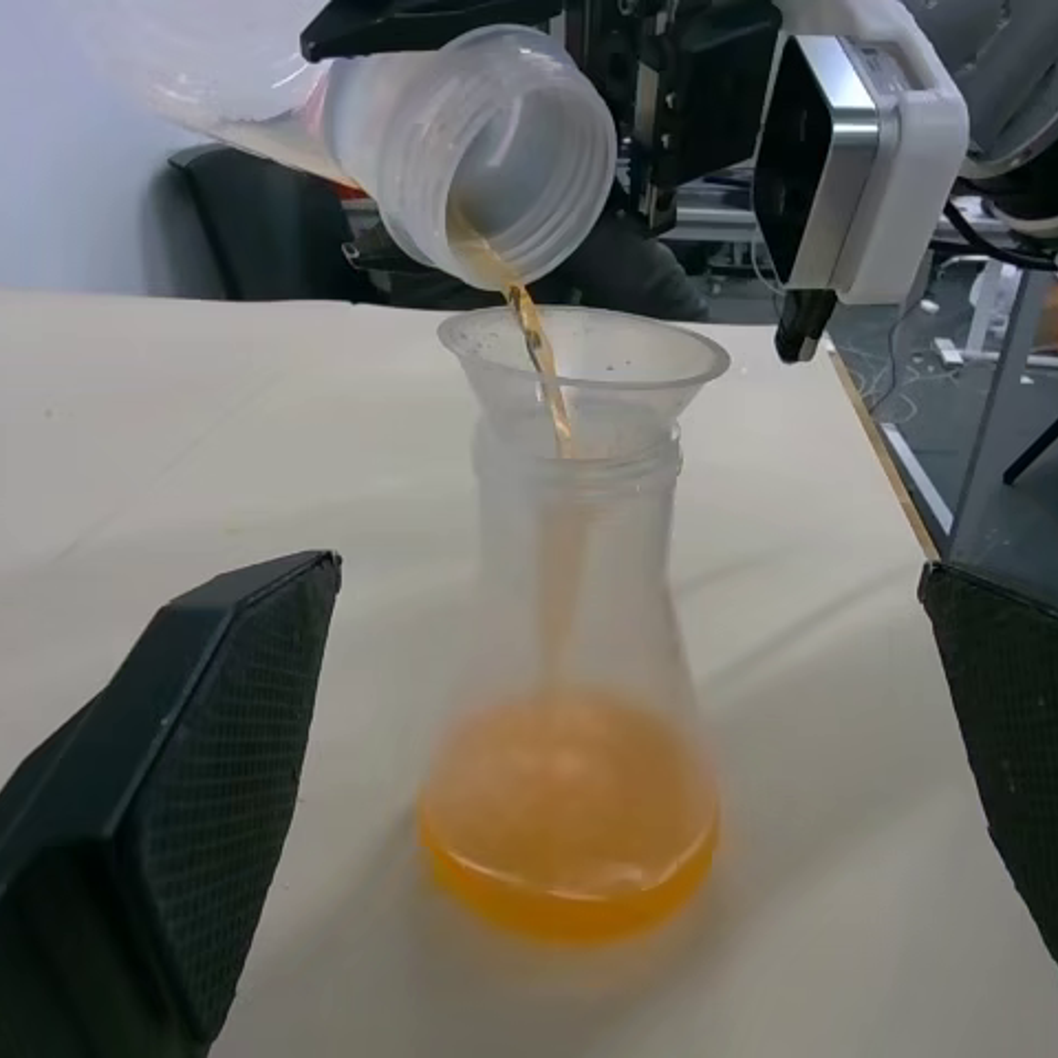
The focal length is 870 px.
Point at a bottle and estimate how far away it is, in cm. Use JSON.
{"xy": [486, 126], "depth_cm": 17.5}
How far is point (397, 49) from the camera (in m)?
0.173
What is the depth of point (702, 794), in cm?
24.7
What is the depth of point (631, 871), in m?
0.220
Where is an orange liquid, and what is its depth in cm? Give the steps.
Location: (549, 858)
Opposite edges: (419, 814), (717, 814)
Apparent span = 717 - 419 = 298 px
Real span ~ 8.2 cm
Depth = focal length * real span / apparent span = 870 * 8.2 / 298 = 23.9 cm
